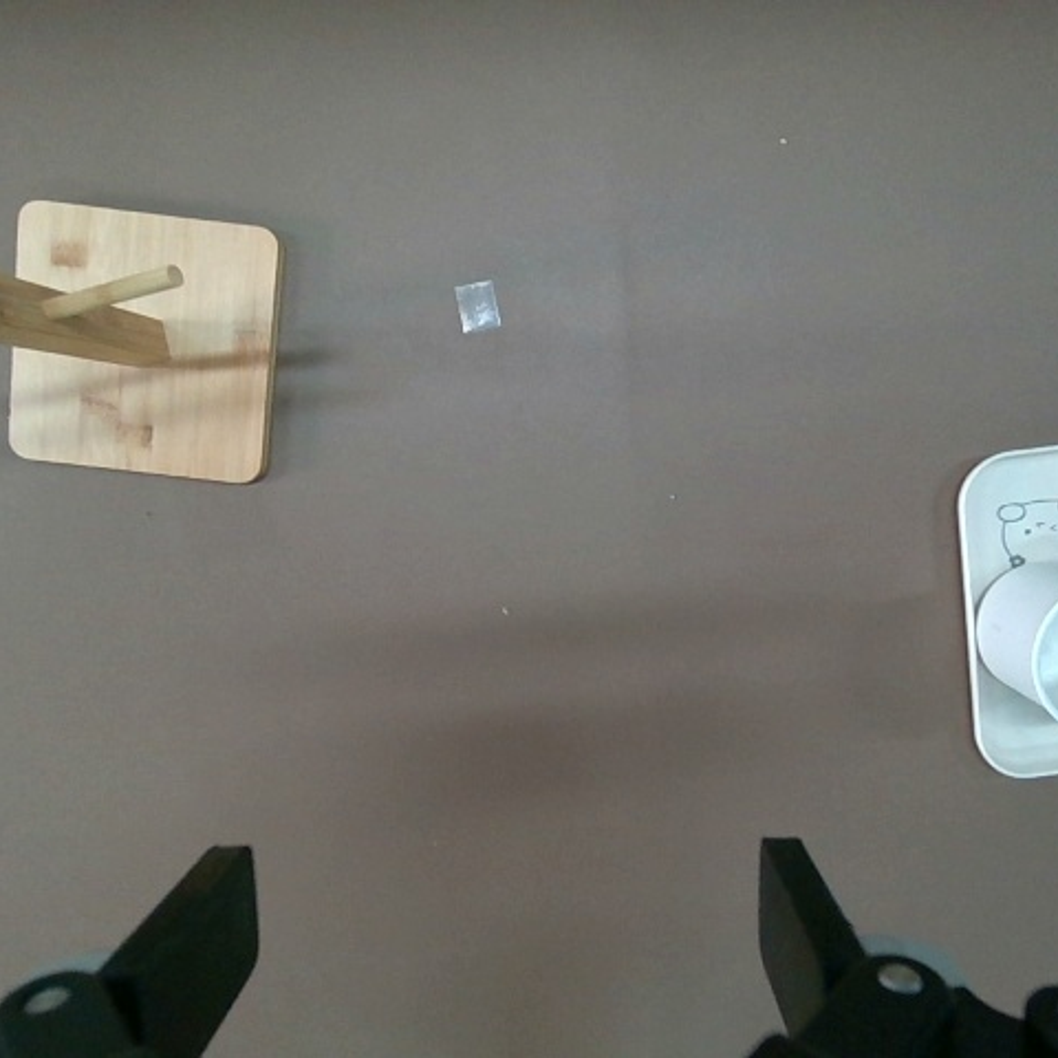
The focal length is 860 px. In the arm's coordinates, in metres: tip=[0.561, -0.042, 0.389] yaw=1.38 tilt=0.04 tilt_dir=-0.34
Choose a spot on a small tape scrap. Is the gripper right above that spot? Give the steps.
Small tape scrap: at (477, 305)
Where the gripper would land: (555, 555)
Error right in the image ~ -0.046 m
Error up in the image ~ 0.160 m
Image right, in the arm's axes = (cos(yaw), sin(yaw)) = (cos(1.38), sin(1.38)) = (0.190, 0.982)
Image up, in the arm's axes = (-sin(yaw), cos(yaw)) = (-0.982, 0.190)
Move = error right * image right + error up * image up = -0.046 * (0.190, 0.982) + 0.160 * (-0.982, 0.190) = (-0.166, -0.015) m
Target = tip + move = (0.561, -0.042) + (-0.166, -0.015) = (0.395, -0.057) m
Distance to move = sqrt((-0.166)**2 + (-0.015)**2) = 0.167 m
Lined up (within 0.02 m)? 0.167 >= 0.02, so no
